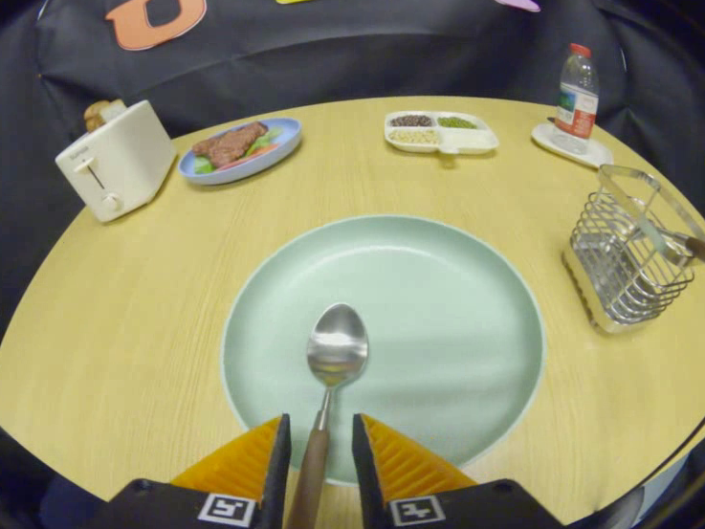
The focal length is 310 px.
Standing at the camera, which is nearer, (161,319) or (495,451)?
(495,451)

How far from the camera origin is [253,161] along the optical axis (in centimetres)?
34.3

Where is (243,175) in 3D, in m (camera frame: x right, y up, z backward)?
(-0.132, 0.129, -0.350)

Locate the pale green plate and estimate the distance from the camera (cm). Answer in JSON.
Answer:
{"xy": [447, 290], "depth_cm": 20.4}

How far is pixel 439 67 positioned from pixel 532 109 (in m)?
0.27

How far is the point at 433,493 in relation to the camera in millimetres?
68

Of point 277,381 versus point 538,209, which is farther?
point 538,209

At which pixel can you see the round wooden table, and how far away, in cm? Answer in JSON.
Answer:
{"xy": [122, 319], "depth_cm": 22.4}

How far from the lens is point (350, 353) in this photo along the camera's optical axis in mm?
174

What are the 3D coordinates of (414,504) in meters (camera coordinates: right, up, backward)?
(0.019, -0.075, -0.058)

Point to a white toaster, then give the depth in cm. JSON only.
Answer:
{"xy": [115, 168], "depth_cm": 29.8}

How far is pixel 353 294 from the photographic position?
0.21 metres

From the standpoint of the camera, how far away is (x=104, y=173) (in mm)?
291

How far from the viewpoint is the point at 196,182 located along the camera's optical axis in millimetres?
353

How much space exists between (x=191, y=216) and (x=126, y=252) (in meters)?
0.10

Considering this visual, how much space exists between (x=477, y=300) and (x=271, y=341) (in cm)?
14.0

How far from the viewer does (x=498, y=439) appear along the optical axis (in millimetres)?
114

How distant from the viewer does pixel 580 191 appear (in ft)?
0.95

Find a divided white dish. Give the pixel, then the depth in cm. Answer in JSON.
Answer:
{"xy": [440, 130], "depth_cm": 38.1}

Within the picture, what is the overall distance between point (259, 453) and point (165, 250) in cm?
27.3

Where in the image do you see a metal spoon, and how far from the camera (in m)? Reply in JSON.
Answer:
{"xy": [337, 345], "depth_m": 0.176}

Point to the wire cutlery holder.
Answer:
(624,266)

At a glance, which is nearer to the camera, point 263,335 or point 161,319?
point 263,335
